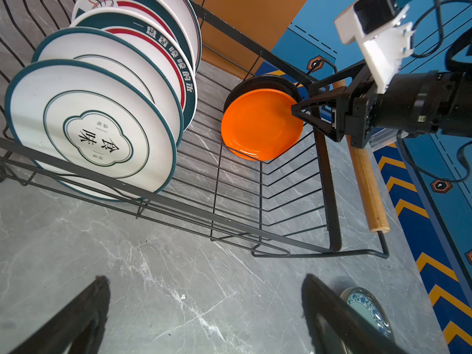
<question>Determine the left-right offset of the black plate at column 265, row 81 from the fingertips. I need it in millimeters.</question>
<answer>109 millimeters to the right</answer>
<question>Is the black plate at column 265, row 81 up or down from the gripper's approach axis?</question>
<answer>up</answer>
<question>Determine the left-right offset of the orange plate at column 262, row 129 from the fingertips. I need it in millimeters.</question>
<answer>114 millimeters to the right</answer>
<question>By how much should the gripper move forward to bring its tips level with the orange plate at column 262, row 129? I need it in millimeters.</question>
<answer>around 321 millimeters</answer>
